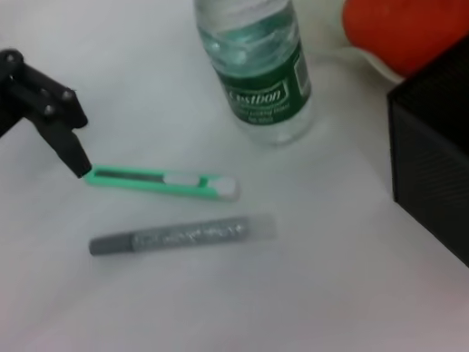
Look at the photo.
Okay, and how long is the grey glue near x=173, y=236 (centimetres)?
12.9
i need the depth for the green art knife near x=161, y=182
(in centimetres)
40.1
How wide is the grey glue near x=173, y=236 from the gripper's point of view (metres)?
0.016
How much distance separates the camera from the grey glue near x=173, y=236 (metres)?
0.368
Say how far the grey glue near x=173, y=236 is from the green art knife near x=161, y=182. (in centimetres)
4.7
